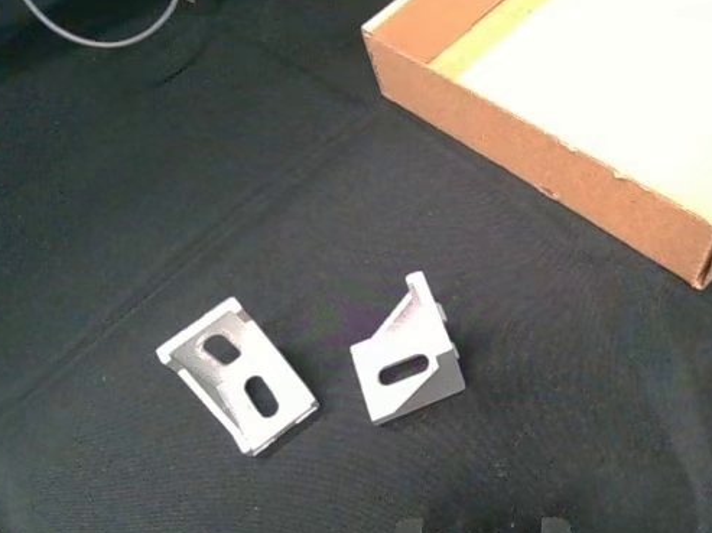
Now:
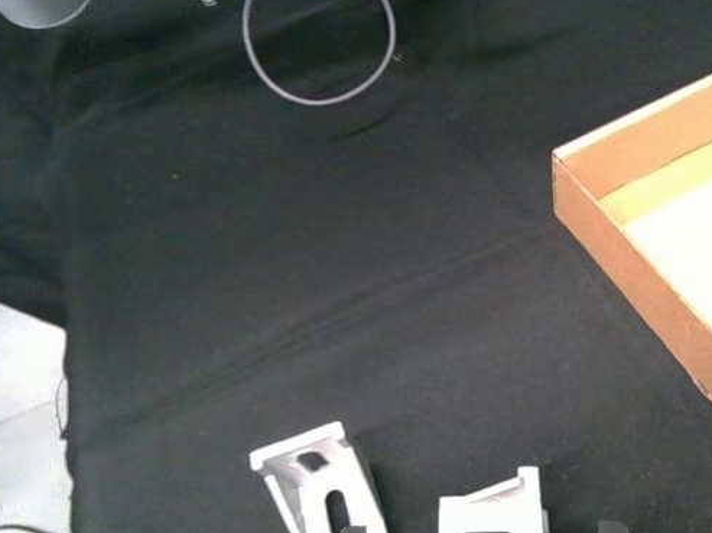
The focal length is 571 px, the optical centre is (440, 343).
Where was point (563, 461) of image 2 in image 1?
[451, 286]
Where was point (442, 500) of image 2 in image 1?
[352, 348]
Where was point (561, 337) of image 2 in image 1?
[418, 191]
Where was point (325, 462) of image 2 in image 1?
[235, 352]
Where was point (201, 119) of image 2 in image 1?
[0, 104]
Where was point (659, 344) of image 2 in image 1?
[502, 171]
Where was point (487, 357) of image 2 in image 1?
[358, 227]
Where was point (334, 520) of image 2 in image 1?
[259, 403]
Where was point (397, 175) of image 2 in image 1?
[226, 102]
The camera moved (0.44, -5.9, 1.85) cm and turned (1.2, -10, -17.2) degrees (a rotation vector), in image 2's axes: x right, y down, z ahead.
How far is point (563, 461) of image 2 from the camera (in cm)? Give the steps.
Match in image 1: (451, 286)
Lens distortion: small
Corrected for the turn = (451, 286) rotated by (-1.2, 10, 17.2) degrees = (566, 318)
Parallax in y = 318 - 461 = -143 px
Pixels from centre = 318 - 343 = -25 px
Depth = (focal length · move down - pixels from centre · move ahead) / parallax = (571 · (-5.9) - (-25) · 1.85) / (-143) = (-3368.9 - (-46.25)) / (-143) = -3322.65 / (-143) = 23.2 cm
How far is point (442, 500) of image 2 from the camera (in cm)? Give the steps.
Match in image 1: (352, 348)
Lens distortion: small
Corrected for the turn = (352, 348) rotated by (-1.2, 10, 17.2) degrees = (452, 349)
Parallax in y = 349 - 500 = -151 px
Pixels from centre = 349 - 343 = 6 px
Depth = (focal length · move down - pixels from centre · move ahead) / parallax = (571 · (-5.9) - 6 · 1.85) / (-151) = (-3368.9 - 11.1) / (-151) = -3380 / (-151) = 22.4 cm
